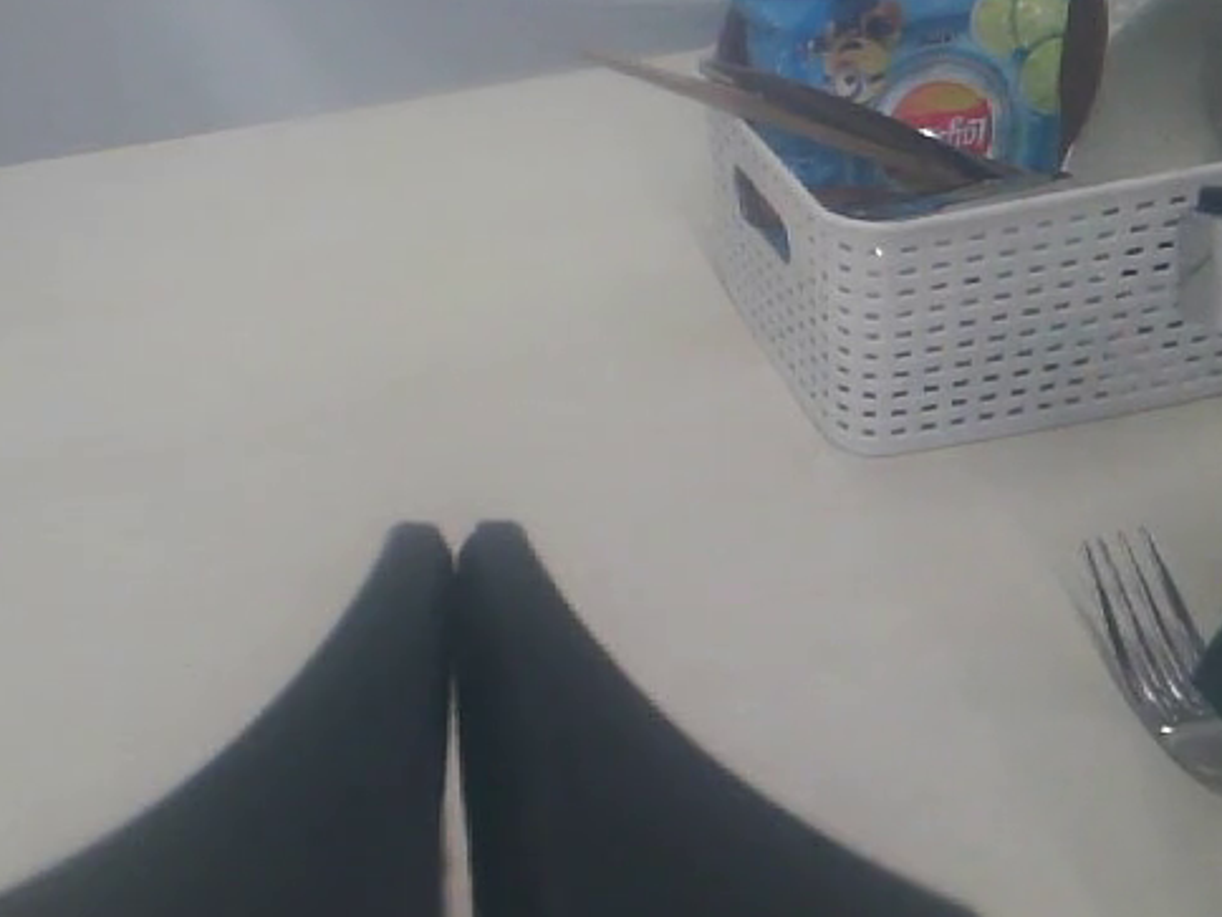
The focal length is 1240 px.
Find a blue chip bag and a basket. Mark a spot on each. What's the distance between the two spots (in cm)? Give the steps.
Blue chip bag: at (940, 39), depth ≈ 41.0 cm
Basket: at (1008, 317), depth ≈ 37.3 cm
Gap in the image plane ≈ 9.1 cm
Depth gap = 41.0 − 37.3 = 3.7 cm
Straight-line distance = √(gap in the image plane² + depth gap²) = √(9.1² + 3.7²) = 9.8 cm
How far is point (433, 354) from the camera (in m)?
0.474
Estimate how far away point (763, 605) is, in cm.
35.4
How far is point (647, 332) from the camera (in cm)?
47.0
